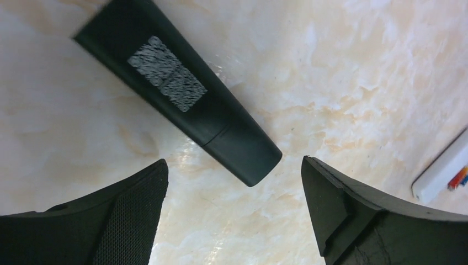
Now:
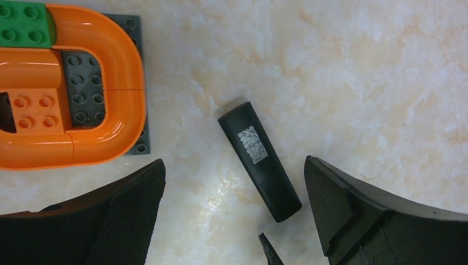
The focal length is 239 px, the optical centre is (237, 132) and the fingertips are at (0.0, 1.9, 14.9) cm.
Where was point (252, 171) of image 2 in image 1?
[187, 126]
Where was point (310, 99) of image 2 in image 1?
out of view
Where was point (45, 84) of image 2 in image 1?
out of view
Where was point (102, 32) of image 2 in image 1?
out of view
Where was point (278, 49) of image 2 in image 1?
out of view
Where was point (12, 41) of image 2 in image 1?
out of view
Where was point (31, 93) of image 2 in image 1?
out of view
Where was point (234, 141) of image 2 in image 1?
[129, 77]
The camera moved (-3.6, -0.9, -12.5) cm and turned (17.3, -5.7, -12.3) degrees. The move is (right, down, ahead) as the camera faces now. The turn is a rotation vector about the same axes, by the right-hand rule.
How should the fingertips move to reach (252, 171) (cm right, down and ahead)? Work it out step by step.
Same point in image 1: (187, 126)
Lens distortion: small
Corrected for the turn = (187, 126) rotated by (-17.3, 5.7, 12.3) degrees = (205, 191)
Shift in x = 205 − 252 = -47 px
Pixels from centre = 205 − 237 = -32 px
Depth = (focal length × move right − pixels from centre × move ahead) ÷ shift = (239 × (-3.6) − (-32) × (-12.5)) ÷ (-47) = (-860.4 − 400) ÷ (-47) = -1260.4 ÷ (-47) = 26.8 cm
Right of the camera = (x − centre x) × depth ÷ focal length = (252 − 237) × 26.8 ÷ 239 = 1.7 cm
Down from the camera = (y − centre y) × depth ÷ focal length = (171 − 132) × 26.8 ÷ 239 = 4.4 cm
From the fingertips = (right, down, depth) − fingertips = (1.7, 4.4, 26.8) − (0.0, 1.9, 14.9) = (1.7, 2.5, 11.9) cm
Between the fingers? no
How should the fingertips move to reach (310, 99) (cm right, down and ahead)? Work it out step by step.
Same point in image 1: out of view, so can't triangulate
Depth ≈ 28.3 cm
Right of the camera = (x − centre x) × depth ÷ focal length = (310 − 237) × 28.3 ÷ 239 = 8.6 cm
Down from the camera = (y − centre y) × depth ÷ focal length = (99 − 132) × 28.3 ÷ 239 = -3.9 cm
From the fingertips = (right, down, depth) − fingertips = (8.6, -3.9, 28.3) − (0.0, 1.9, 14.9) = (8.6, -5.8, 13.4) cm
Between the fingers? no
